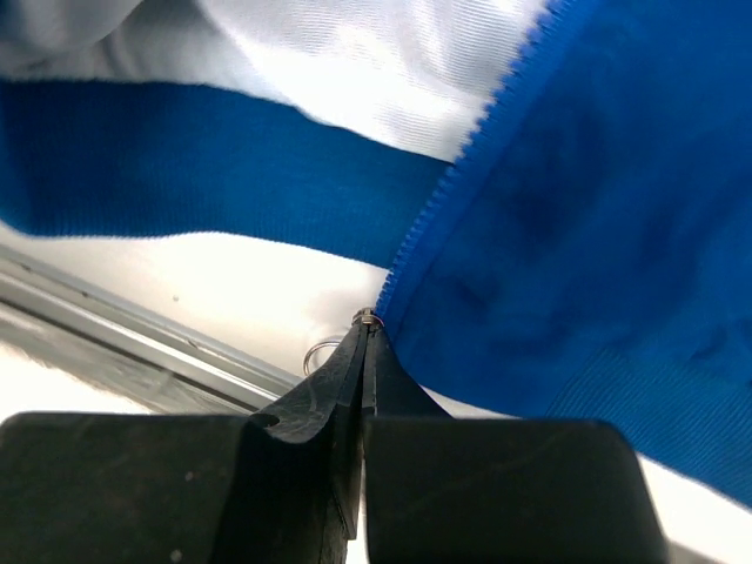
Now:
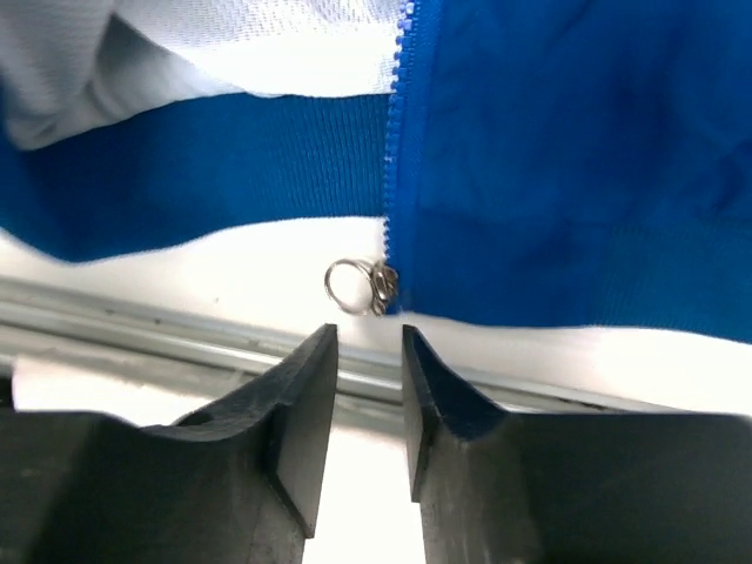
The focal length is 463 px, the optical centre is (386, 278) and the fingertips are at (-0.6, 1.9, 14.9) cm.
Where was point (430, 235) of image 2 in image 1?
[430, 301]
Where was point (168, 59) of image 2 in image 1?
[218, 40]
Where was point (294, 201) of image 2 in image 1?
[304, 228]
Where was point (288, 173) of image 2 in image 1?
[308, 199]
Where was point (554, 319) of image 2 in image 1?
[515, 408]
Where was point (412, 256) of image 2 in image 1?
[403, 313]
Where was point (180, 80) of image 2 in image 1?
[223, 66]
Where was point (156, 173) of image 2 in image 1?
[155, 152]
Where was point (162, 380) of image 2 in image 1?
[77, 363]
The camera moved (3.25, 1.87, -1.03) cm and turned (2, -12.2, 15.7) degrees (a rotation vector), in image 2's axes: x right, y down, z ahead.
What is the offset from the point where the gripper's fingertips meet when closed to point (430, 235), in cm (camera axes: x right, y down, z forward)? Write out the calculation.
In image 1: (430, 301)
Lens distortion: small
With the camera's turn undone = (430, 301) rotated by (-2, 12.2, -15.7) degrees = (539, 291)
Disparity in x = 539 − 430 = 109 px
Pixels from centre = 539 − 386 = 153 px
Depth = (focal length × move right − pixels from centre × move ahead) / disparity = (463 × 3.25 − 153 × (-1.03)) / 109 = (1504.75 − (-157.59)) / 109 = 1662.34 / 109 = 15.3 cm
Right of the camera = (x − centre x) × depth / focal length = (430 − 386) × 15.3 / 463 = 1.5 cm
Down from the camera = (y − centre y) × depth / focal length = (235 − 278) × 15.3 / 463 = -1.4 cm
From the fingertips = (right, down, depth) − fingertips = (1.5, -1.4, 15.3) − (-0.6, 1.9, 14.9) = (2.1, -3.3, 0.4) cm
Between the fingers? no
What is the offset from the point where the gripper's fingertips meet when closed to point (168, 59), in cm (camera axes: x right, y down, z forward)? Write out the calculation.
In image 1: (218, 40)
Lens distortion: small
With the camera's turn undone = (218, 40) rotated by (-2, 12.2, -15.7) degrees = (273, 111)
Disparity in x = 273 − 168 = 105 px
Pixels from centre = 273 − 386 = -113 px
Depth = (focal length × move right − pixels from centre × move ahead) / disparity = (463 × 3.25 − (-113) × (-1.03)) / 105 = (1504.75 − 116.39) / 105 = 1388.36 / 105 = 13.2 cm
Right of the camera ≈ -6.3 cm
Down from the camera ≈ -6.3 cm
From the fingertips = (right, down, depth) − fingertips = (-6.3, -6.3, 13.2) − (-0.6, 1.9, 14.9) = (-5.7, -8.2, -1.7) cm
Between the fingers? no
